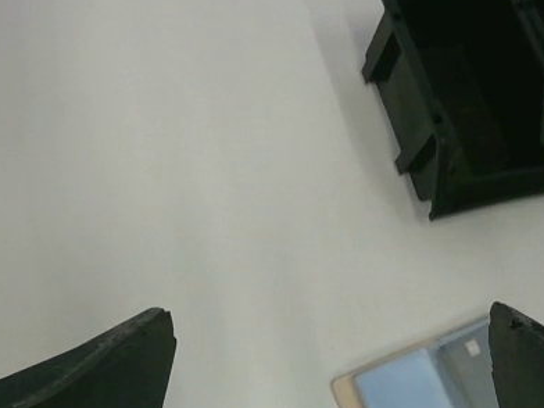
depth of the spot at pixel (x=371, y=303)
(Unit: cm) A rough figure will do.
It's 40 centimetres away.
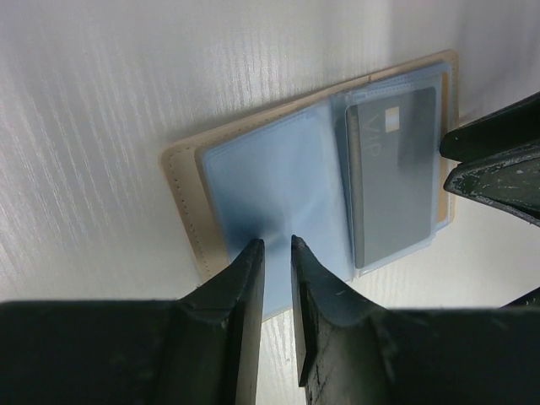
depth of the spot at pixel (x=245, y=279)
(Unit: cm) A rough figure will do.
It's 9 centimetres away.
